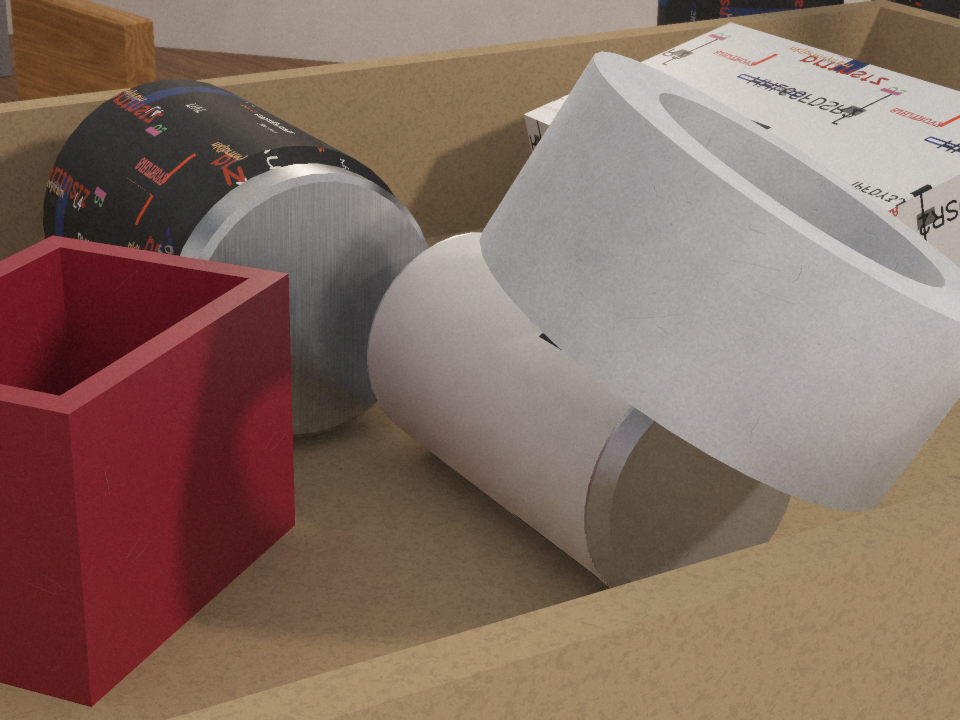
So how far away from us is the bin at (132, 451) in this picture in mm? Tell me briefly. 418 mm or so.
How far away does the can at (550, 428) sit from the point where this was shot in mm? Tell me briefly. 453 mm from the camera.
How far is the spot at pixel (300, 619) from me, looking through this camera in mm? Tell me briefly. Estimated at 457 mm.
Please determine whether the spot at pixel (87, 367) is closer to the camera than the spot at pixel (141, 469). No.
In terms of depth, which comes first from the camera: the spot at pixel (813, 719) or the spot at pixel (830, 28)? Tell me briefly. The spot at pixel (813, 719) is closer.
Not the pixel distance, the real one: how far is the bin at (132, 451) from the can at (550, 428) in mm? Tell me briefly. 103 mm
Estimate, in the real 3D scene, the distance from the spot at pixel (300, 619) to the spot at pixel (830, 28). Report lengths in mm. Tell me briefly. Just about 457 mm.
